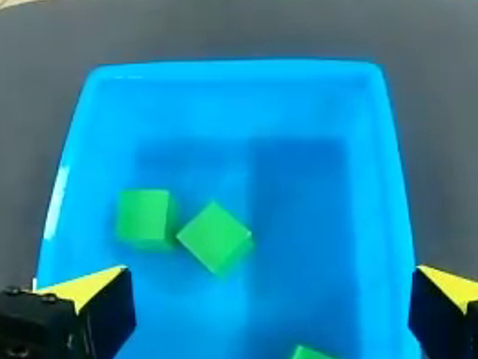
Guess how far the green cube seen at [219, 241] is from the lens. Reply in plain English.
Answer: Relative to the camera, the green cube seen at [219, 241] sits at a depth of 19.5 cm.
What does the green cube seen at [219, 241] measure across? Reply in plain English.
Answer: The green cube seen at [219, 241] measures 3.2 cm across.
